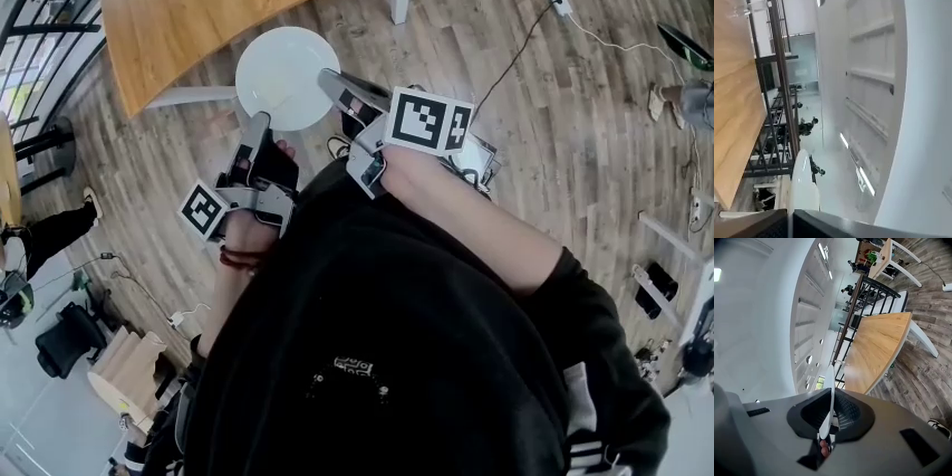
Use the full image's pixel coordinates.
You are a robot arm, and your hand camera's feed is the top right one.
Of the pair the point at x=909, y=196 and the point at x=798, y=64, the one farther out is the point at x=798, y=64.
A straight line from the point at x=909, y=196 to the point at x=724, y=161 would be eight feet long.
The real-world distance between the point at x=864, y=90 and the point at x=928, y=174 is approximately eleven feet.
